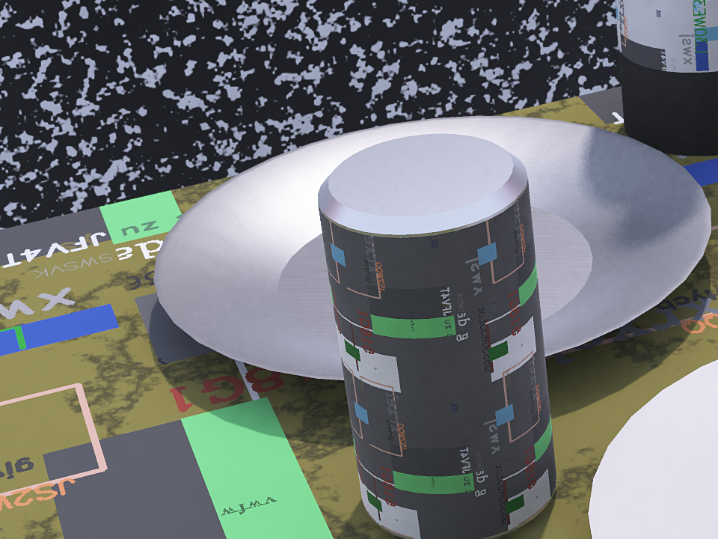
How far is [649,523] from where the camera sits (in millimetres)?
644

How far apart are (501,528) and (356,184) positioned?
123 millimetres

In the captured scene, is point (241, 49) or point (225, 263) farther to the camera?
point (241, 49)

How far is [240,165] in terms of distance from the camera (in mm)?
1249

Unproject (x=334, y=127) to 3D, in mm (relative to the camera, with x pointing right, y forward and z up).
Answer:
(-15, 1255, 87)

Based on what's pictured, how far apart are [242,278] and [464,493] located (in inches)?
8.20

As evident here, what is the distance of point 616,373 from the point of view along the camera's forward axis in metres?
0.748

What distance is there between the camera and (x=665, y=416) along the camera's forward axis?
69.4 centimetres

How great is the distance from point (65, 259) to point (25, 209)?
1.135ft

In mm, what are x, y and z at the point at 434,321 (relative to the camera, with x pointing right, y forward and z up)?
(23, 622, -16)

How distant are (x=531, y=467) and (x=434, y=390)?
50 millimetres

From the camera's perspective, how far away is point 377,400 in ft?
2.115

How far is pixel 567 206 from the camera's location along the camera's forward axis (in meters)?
0.857

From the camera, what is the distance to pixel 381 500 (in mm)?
667

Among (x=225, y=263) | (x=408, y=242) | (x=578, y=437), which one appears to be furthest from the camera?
(x=225, y=263)

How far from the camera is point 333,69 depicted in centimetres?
123.8

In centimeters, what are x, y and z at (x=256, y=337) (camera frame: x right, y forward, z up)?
(-3.9, 78.0, -2.6)

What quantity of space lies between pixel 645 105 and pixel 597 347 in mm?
173

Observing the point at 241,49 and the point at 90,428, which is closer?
the point at 90,428

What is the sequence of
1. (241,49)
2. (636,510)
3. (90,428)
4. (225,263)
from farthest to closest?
(241,49) > (225,263) > (90,428) > (636,510)

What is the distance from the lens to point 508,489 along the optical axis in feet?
2.153

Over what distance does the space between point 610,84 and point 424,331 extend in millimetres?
697

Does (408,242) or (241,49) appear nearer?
(408,242)
